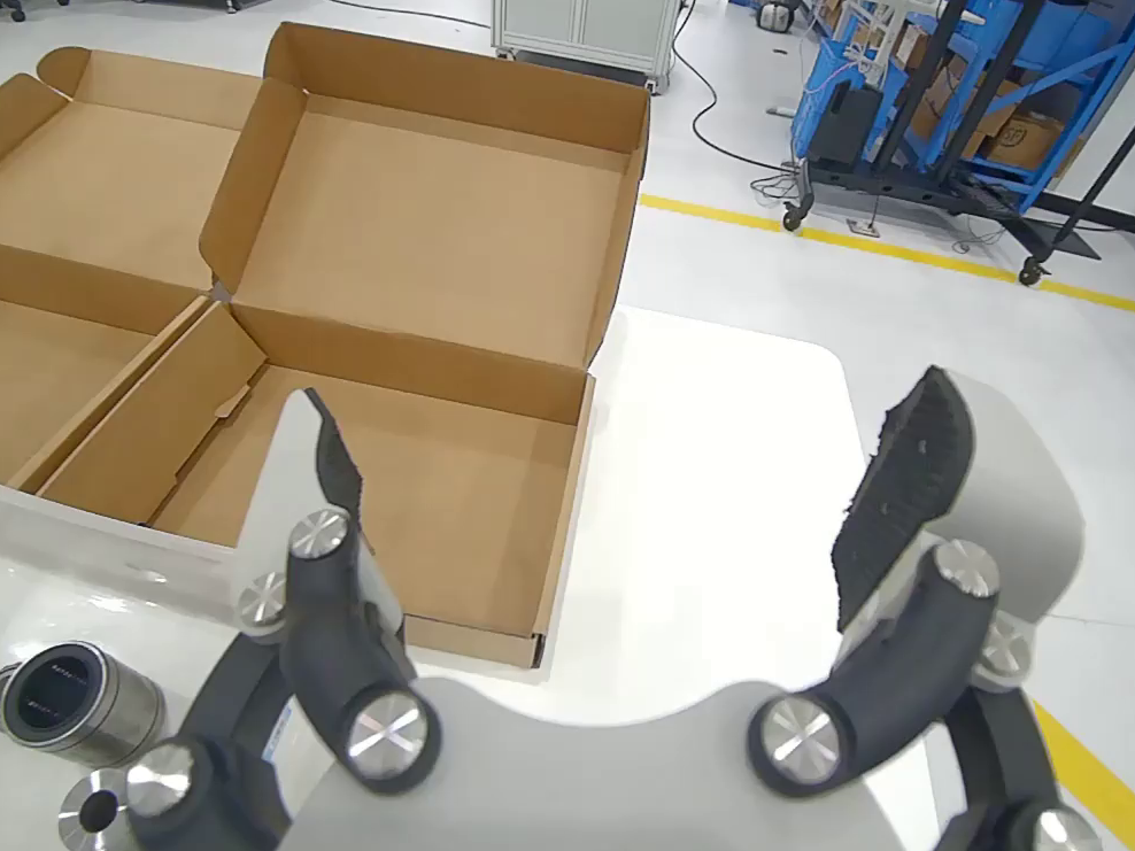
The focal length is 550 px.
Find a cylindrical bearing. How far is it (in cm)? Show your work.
Pixel: (72, 701)
Edge pixels: (68, 758), (100, 649)
Span in pixels = √((100 − 68)² + (758 − 649)²) = 114 px
True span ≈ 5.6 cm
Depth = focal length × true span ÷ span in pixels = 550 × 5.6 ÷ 114 = 27.0 cm
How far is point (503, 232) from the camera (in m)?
0.47
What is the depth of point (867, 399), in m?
1.44
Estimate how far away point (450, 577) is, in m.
0.39
